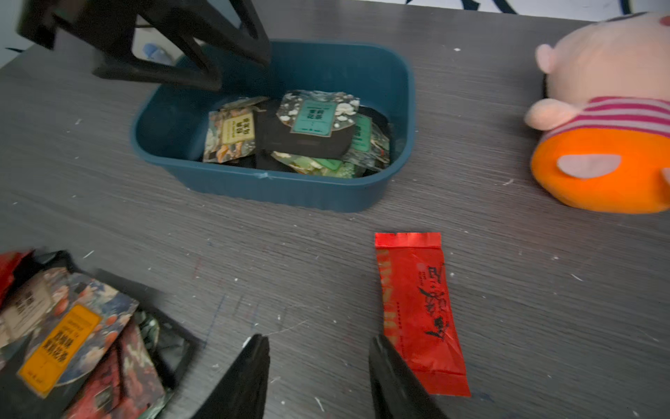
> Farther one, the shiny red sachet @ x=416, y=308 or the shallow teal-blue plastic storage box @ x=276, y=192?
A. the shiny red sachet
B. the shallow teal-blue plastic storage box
B
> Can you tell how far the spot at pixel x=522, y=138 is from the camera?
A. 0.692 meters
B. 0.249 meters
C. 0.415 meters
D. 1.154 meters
B
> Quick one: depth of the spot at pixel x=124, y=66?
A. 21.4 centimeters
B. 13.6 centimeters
B
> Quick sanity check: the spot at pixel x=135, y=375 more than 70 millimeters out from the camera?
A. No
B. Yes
B
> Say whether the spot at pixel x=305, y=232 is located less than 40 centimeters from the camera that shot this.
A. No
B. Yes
B
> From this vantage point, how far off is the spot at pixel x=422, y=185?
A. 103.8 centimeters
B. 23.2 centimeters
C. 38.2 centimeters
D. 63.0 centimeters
B
